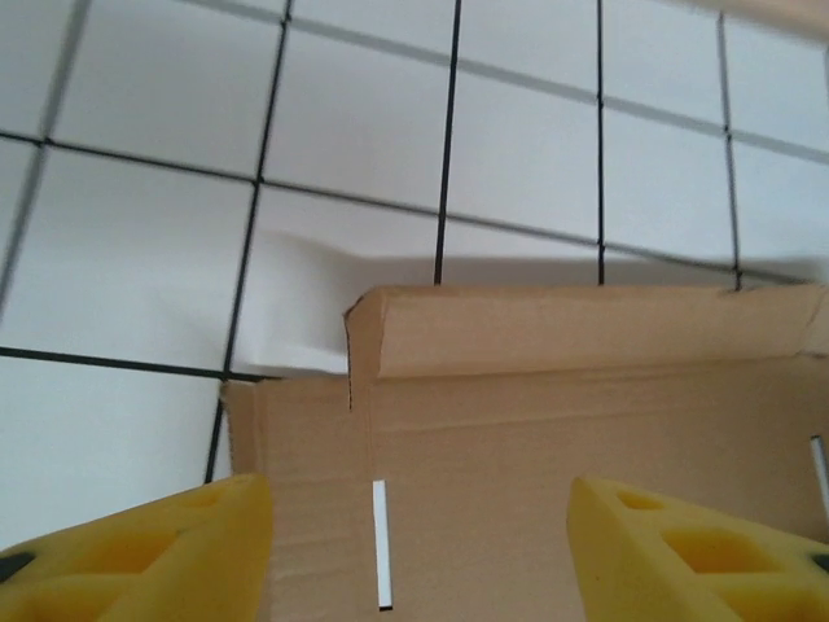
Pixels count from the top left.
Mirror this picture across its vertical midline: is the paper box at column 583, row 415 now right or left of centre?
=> Left.
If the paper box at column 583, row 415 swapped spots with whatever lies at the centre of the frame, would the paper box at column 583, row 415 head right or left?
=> Left.
